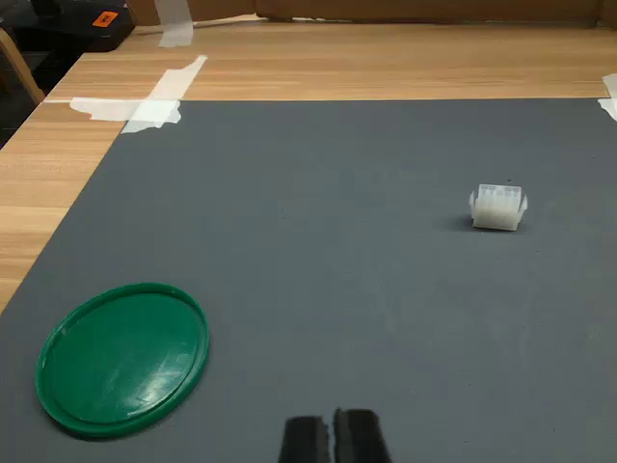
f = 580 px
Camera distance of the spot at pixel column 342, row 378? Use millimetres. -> About 280 millimetres from the camera.
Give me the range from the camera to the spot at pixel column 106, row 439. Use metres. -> Approximately 0.27 metres.
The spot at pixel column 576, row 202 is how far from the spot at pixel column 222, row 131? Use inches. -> approx 10 inches
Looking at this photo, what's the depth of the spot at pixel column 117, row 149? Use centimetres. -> It's roughly 44 centimetres from the lens.
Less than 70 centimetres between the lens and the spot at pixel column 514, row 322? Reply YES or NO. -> YES.
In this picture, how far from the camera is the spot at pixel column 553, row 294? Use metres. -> 0.31 metres from the camera.
